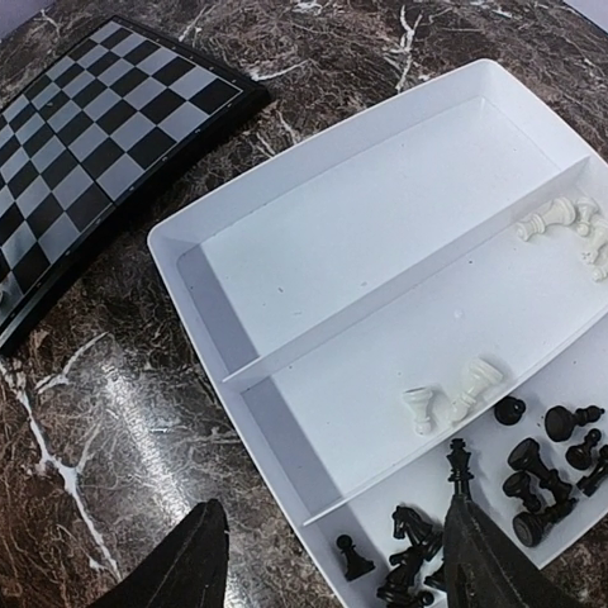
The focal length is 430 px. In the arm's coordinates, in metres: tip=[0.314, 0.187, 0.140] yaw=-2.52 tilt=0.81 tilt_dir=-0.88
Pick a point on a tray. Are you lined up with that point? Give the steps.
Tray: at (321, 228)
Going straight down, the gripper lands at: (352, 493)
Gap right in the picture ≈ -0.018 m
Gap up in the picture ≈ 0.153 m
Picture right, in the arm's axes = (cos(yaw), sin(yaw)) = (cos(-2.52), sin(-2.52)) = (-0.813, -0.582)
Picture up, in the arm's axes = (-sin(yaw), cos(yaw)) = (0.582, -0.813)
Move = gap right × picture right + gap up × picture up = -0.018 × (-0.813, -0.582) + 0.153 × (0.582, -0.813) = (0.104, -0.114) m
New position = tip + move = (0.314, 0.187) + (0.104, -0.114) = (0.418, 0.073) m
Distance to move = √(0.104² + (-0.114)²) = 0.154 m
Lined up (within 0.02 m)? 0.154 ≥ 0.02, so no
